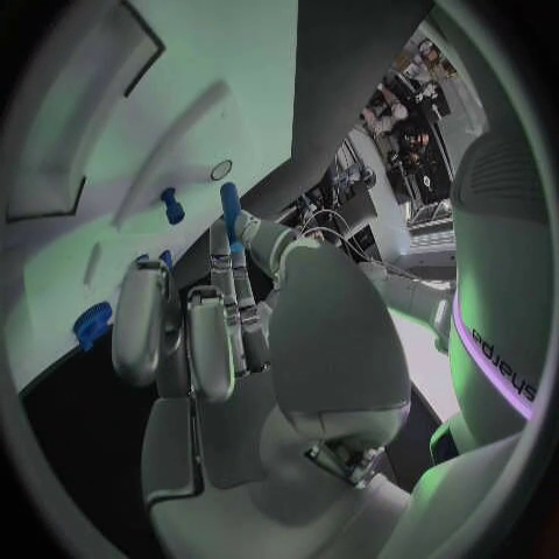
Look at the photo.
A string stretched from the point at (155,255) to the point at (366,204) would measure 1.667 m.
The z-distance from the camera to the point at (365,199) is 1.319 m.
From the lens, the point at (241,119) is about 0.092 m away.
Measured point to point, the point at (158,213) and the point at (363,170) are 1.681 m apart.
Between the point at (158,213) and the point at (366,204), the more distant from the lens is the point at (366,204).
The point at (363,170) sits 1.233 m from the camera.
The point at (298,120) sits 0.138 m from the camera.
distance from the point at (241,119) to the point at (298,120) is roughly 0.083 m
